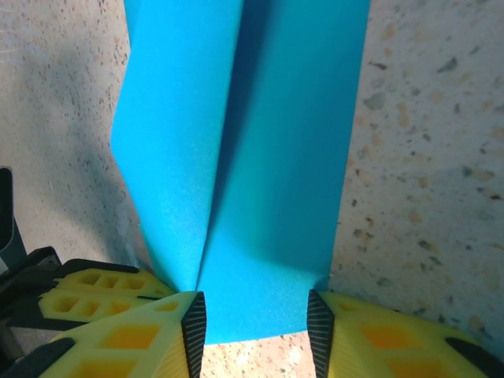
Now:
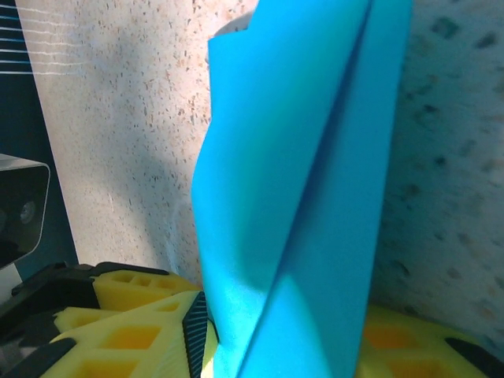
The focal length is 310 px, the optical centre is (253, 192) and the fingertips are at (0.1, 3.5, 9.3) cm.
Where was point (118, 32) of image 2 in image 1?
[41, 26]
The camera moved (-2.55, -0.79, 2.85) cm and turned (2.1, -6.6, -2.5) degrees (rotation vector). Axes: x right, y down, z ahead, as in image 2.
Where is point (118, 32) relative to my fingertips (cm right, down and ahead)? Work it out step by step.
Same point in image 1: (41, 26)
Lens distortion: small
Without the rotation = (41, 26) rotated by (-2.1, 6.6, 2.5) degrees = (99, 43)
Disparity in x = 99 - 118 = -19 px
Pixels from centre = 99 - 253 = -154 px
Depth = (focal length × move right - pixels from centre × move ahead) / disparity = (310 × (-2.55) - (-154) × 2.85) / (-19) = (-790.5 - (-438.9)) / (-19) = -351.6 / (-19) = 18.5 cm
Right of the camera ≈ -8.2 cm
Down from the camera ≈ -9.7 cm
From the fingertips = (right, down, depth) - fingertips = (-8.2, -9.7, 18.5) - (0.1, 3.5, 9.3) = (-8.3, -13.2, 9.2) cm
If I closed now, would that point be between the fingertips? no
